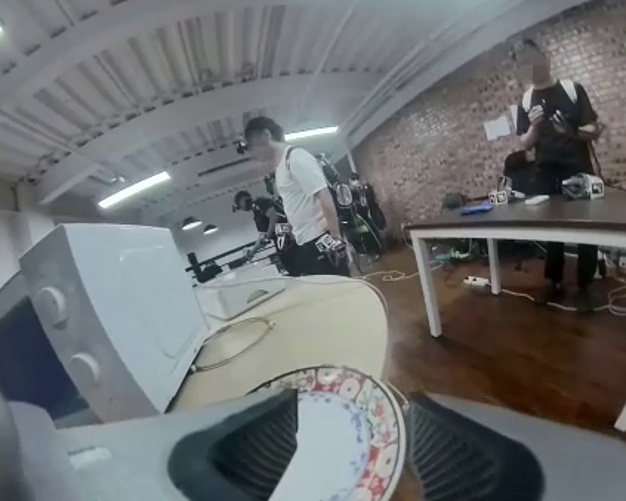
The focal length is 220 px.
| line length the plate at pixel (x=344, y=423) to the spot at (x=277, y=144) | 4.5 ft. |
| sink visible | No. |
| the spot at (x=503, y=318) to the spot at (x=179, y=148) dist | 15.4 ft. |
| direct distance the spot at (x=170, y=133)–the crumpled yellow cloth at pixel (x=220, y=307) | Not visible. |
